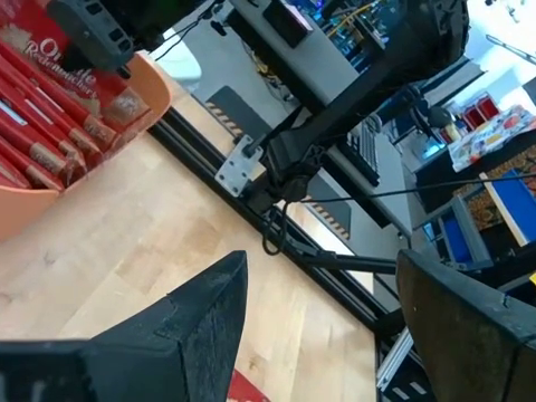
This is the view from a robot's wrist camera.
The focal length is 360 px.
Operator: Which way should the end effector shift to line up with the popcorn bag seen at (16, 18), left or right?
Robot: Left.
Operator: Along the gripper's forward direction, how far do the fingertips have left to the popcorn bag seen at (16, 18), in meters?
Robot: 0.258 meters.
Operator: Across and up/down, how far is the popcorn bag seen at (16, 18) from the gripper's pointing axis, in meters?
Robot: Left: 0.255 meters, up: 0.102 meters.
